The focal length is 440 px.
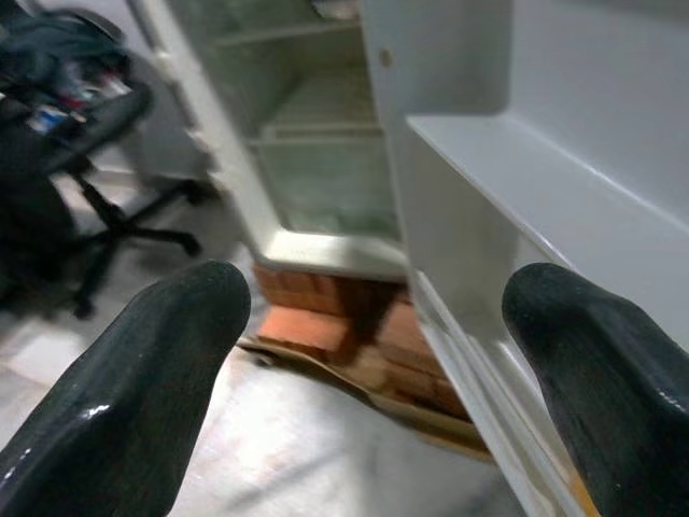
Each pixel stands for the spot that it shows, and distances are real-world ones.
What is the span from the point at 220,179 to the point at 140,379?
0.760 meters

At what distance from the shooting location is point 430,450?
2.631 ft

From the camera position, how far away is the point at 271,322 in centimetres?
100.3

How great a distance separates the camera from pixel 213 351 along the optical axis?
3.31 inches

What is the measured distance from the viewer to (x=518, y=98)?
0.363m

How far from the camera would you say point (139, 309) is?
0.236 feet

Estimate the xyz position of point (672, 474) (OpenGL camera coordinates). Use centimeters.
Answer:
(4.2, -2.8, -5.6)

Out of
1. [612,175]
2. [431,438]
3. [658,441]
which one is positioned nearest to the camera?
[658,441]

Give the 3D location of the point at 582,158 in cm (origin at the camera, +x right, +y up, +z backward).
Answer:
(17.0, 7.2, -31.1)

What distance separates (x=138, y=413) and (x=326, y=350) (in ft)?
2.885

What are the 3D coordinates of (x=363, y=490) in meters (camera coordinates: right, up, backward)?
(0.031, -0.413, -0.776)

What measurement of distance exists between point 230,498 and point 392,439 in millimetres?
320

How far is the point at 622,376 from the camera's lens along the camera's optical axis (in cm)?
6.4

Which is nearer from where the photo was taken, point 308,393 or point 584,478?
point 584,478

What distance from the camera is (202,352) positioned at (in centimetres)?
7.8

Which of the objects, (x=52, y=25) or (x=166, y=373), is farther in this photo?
(x=52, y=25)

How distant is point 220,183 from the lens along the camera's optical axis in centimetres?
78.7

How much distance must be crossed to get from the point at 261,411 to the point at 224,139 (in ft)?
1.825

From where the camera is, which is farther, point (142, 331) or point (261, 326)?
point (261, 326)

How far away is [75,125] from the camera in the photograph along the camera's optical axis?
1029mm

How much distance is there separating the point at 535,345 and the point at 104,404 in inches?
3.05

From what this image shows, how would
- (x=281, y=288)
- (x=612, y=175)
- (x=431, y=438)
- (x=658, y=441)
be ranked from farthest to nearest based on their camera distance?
(x=281, y=288), (x=431, y=438), (x=612, y=175), (x=658, y=441)

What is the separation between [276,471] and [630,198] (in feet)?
2.544
